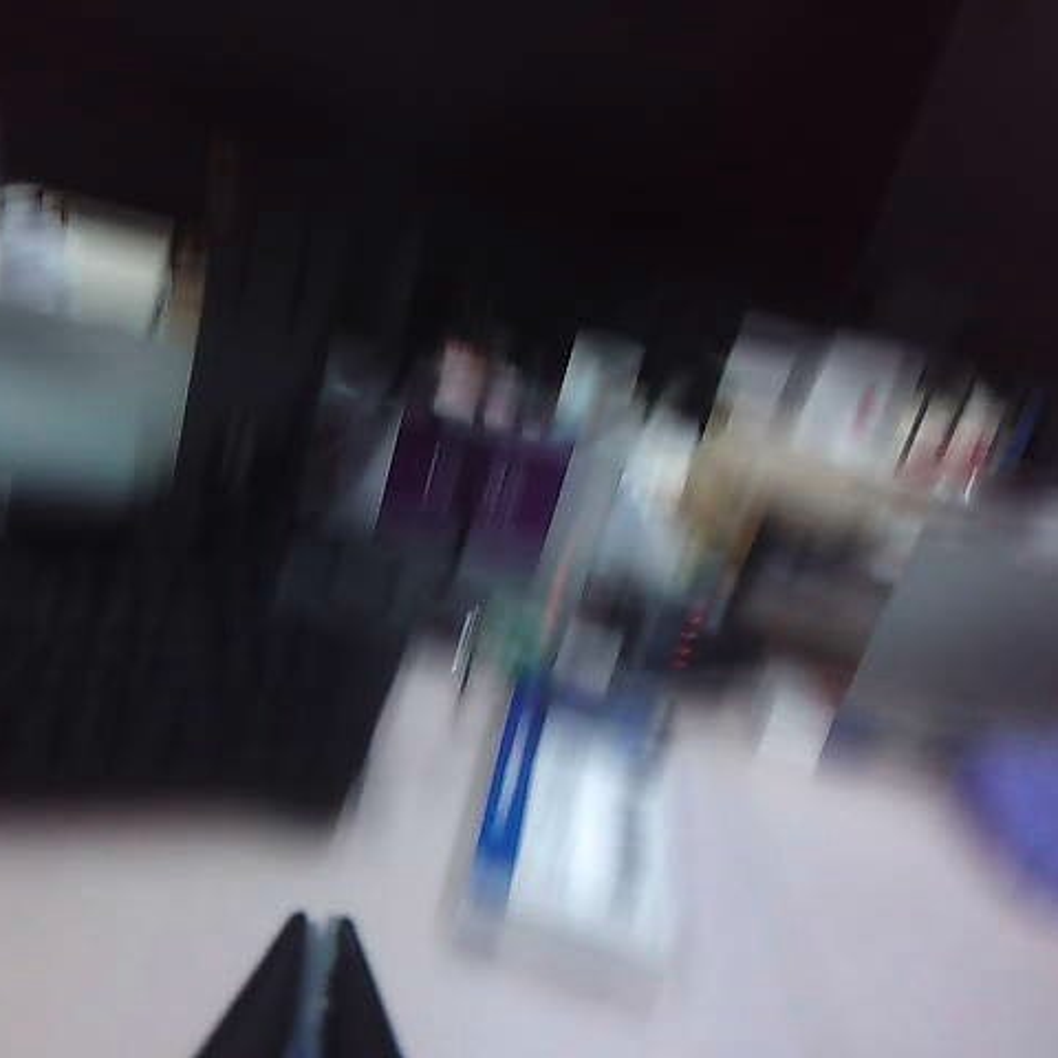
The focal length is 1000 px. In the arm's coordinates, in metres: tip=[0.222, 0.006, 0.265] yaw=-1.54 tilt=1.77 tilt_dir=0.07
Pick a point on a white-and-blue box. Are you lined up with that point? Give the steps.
White-and-blue box: at (565, 827)
Going straight down, the gripper lands: below the picture
Error right in the picture: about 0.128 m
Error up in the picture: about 0.362 m
Picture right, in the arm's axes = (cos(yaw), sin(yaw)) = (cos(-1.54), sin(-1.54)) = (0.031, -1.000)
Picture up, in the arm's axes = (-sin(yaw), cos(yaw)) = (1.000, 0.031)
Move = error right * picture right + error up * picture up = 0.128 * (0.031, -1.000) + 0.362 * (1.000, 0.031) = (0.366, -0.117) m
Goal = tip + move = (0.222, 0.006) + (0.366, -0.117) = (0.588, -0.111) m
Length of the move = sqrt(0.366^2 + (-0.117)^2) = 0.384 m
Lined up (within 0.02 m)? 0.384 >= 0.02, so no
